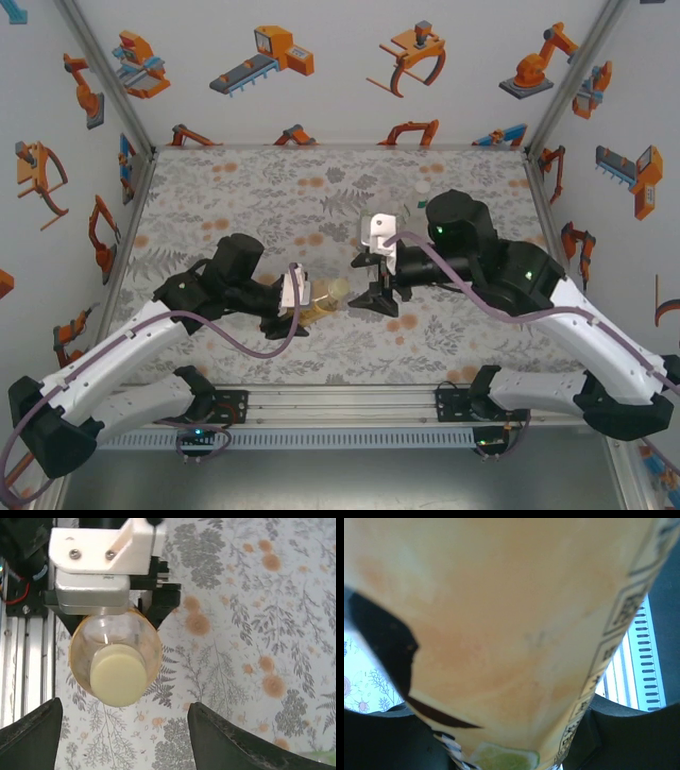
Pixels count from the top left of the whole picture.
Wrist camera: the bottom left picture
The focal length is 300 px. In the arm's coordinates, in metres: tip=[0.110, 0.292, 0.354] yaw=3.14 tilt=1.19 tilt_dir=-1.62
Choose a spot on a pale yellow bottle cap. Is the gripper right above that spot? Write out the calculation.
Pale yellow bottle cap: pixel (115, 676)
Where the gripper would land: (122, 712)
Error right in the picture: about -0.005 m
Error up in the picture: about 0.017 m
Picture right, in the arm's axes = (cos(yaw), sin(yaw)) = (cos(3.14), sin(3.14)) = (-1.000, 0.002)
Picture up, in the arm's axes = (-sin(yaw), cos(yaw)) = (-0.002, -1.000)
Move = error right * picture right + error up * picture up = -0.005 * (-1.000, 0.002) + 0.017 * (-0.002, -1.000) = (0.005, -0.017) m
Target = tip + move = (0.110, 0.292) + (0.005, -0.017) = (0.115, 0.275) m
Distance to move = sqrt(0.005^2 + (-0.017)^2) = 0.018 m
Lined up (within 0.02 m)? 0.018 < 0.02, so yes
